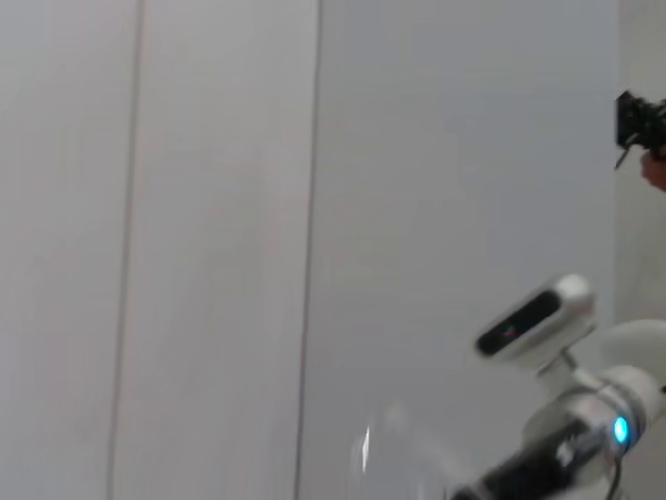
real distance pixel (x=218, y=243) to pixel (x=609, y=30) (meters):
0.550
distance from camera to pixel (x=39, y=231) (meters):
0.419
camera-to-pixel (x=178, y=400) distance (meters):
0.576
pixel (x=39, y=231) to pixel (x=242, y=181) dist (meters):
0.289
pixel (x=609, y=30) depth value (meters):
0.789
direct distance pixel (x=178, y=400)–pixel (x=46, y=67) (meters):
0.303
